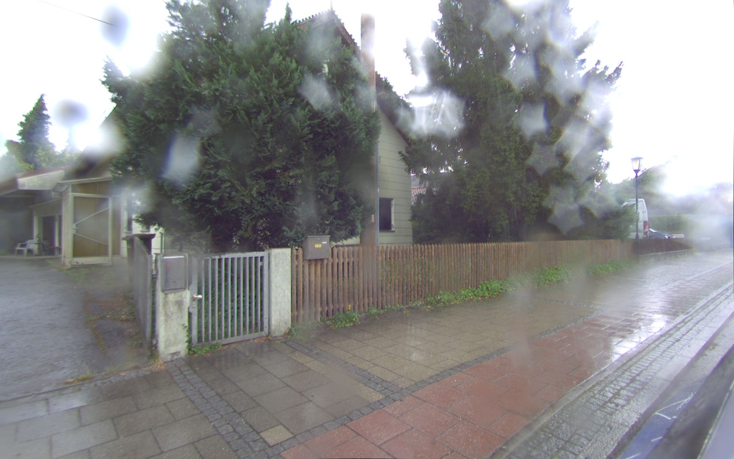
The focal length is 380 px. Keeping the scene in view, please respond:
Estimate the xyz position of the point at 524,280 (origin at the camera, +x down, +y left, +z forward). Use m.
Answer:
(1.24, -3.76, 8.78)

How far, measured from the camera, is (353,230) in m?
6.09

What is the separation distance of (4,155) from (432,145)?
87.9 feet

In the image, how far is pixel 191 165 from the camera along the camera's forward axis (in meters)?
4.67

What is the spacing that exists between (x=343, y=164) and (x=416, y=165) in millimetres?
6100

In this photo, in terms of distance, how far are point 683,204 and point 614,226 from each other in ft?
85.9

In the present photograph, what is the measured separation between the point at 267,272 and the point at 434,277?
335cm

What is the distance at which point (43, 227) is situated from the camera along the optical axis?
2155cm

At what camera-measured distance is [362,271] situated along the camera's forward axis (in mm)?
5789

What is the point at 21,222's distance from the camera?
22.4 meters

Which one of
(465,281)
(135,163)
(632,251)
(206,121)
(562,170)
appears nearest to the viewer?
(206,121)

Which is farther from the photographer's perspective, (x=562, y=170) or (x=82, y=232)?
(x=82, y=232)

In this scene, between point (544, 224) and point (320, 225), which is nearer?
point (320, 225)

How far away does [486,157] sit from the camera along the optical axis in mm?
10100

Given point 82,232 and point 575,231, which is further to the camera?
point 575,231

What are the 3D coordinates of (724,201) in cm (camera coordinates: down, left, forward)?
(-230, -3557, 3724)

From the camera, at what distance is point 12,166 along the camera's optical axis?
22.8m

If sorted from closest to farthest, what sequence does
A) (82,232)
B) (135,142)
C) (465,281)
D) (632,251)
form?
1. (135,142)
2. (465,281)
3. (82,232)
4. (632,251)

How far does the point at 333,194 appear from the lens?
18.4ft

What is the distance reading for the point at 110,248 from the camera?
1137 centimetres

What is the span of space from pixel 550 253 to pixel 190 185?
9.04 metres

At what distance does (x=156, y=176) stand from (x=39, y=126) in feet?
107

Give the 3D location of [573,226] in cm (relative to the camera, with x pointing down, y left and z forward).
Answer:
(4, -722, 1298)
